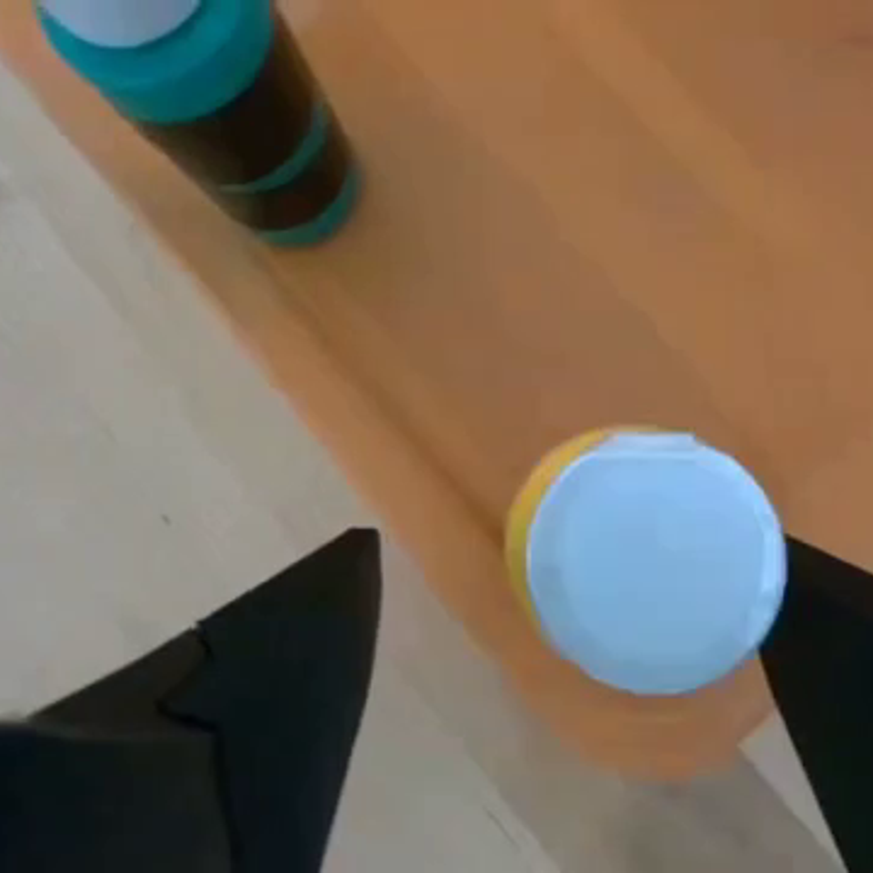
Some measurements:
Is the white cap near (655,558) small enough across to fit a 1 centimeter opening?
=> Nope.
How far is the white cap near (655,558) from where the picture was taken? Tell me briefly.
=> Estimated at 7.9 centimeters.
